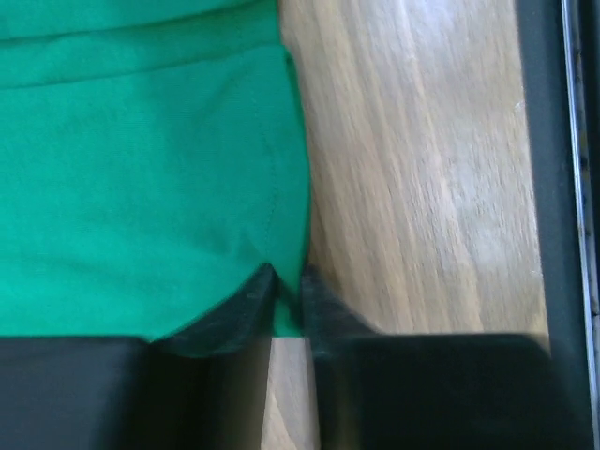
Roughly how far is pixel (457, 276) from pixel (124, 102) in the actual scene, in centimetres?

14.5 centimetres.

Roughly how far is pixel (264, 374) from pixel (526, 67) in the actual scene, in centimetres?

12.9 centimetres.

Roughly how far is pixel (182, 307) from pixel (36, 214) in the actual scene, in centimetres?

7.4 centimetres.

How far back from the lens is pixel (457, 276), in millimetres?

141 millimetres.

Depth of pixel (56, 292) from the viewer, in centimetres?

16.3 centimetres.

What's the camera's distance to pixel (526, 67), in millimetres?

121 millimetres.

